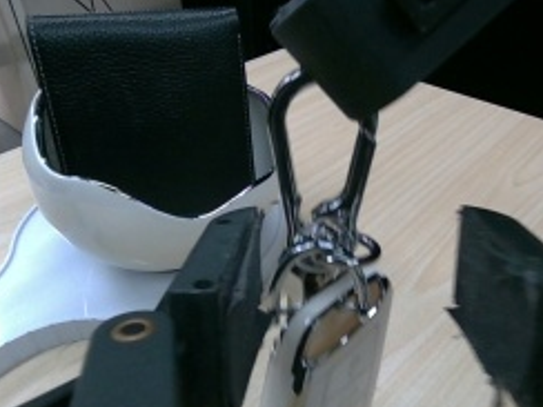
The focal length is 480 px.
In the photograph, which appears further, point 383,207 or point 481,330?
point 383,207

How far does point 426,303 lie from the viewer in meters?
0.267

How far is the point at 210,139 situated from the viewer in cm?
26.1

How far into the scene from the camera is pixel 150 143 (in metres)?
0.254

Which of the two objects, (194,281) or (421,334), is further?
(421,334)

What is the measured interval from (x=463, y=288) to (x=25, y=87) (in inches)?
63.66

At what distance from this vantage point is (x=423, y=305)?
0.874 ft

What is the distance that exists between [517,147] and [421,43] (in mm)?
352

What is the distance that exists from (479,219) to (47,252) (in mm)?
267

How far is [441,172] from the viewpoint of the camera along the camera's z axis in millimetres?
372

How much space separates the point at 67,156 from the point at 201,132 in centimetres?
6.5

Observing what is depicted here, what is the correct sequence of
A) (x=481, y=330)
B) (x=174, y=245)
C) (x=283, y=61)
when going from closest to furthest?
1. (x=481, y=330)
2. (x=174, y=245)
3. (x=283, y=61)

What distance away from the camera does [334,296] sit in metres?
0.093

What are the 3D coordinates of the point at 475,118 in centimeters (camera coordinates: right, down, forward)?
(19.4, -8.1, 44.3)

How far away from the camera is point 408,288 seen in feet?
0.910

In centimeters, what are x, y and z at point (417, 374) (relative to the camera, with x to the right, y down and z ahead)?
(7.2, 8.5, 23.2)

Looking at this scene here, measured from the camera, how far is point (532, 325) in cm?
6.9

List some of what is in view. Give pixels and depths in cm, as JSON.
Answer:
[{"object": "white stand", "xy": [90, 223], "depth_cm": 23.1}]
